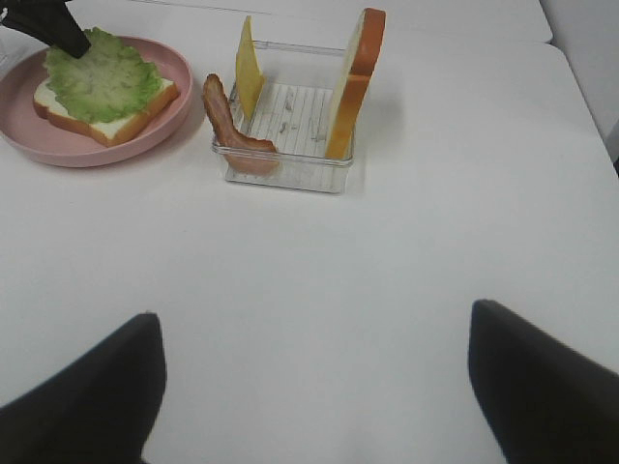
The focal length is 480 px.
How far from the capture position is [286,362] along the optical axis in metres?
0.363

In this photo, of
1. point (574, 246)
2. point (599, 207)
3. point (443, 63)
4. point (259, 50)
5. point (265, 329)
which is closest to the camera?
point (265, 329)

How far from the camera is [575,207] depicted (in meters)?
0.476

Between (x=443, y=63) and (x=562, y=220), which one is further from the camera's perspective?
(x=443, y=63)

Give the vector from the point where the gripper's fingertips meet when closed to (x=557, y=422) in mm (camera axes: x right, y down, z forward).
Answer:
(42, 4, -37)

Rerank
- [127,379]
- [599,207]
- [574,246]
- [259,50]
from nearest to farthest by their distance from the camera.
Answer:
[127,379] < [574,246] < [599,207] < [259,50]

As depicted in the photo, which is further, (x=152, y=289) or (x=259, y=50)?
(x=259, y=50)

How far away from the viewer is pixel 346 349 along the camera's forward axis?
371mm

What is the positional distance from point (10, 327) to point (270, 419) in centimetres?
21.1

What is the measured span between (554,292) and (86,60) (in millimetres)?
495

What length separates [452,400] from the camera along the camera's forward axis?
349 mm

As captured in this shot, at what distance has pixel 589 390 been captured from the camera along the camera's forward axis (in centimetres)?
7.8

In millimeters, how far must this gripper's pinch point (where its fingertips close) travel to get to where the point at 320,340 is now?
263

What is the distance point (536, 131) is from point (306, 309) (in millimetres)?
346

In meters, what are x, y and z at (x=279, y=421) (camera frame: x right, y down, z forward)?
(-0.021, 0.143, 0.335)

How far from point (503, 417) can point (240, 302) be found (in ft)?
1.006

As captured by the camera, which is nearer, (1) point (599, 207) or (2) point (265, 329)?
(2) point (265, 329)

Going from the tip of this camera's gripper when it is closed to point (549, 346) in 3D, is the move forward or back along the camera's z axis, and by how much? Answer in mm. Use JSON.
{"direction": "back", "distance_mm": 27}

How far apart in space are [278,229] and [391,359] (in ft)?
0.501

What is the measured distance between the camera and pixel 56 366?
0.354m

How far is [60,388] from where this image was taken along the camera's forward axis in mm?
83

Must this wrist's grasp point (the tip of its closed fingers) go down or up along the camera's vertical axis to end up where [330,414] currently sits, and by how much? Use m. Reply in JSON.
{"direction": "down", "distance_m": 0.108}

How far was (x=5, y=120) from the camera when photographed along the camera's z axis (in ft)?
1.641

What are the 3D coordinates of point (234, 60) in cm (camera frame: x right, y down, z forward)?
(-9.5, -19.5, 61.4)

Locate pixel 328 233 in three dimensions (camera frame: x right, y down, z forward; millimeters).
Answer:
(18, 17, 443)

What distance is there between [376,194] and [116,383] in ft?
1.317

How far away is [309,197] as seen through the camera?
471 mm
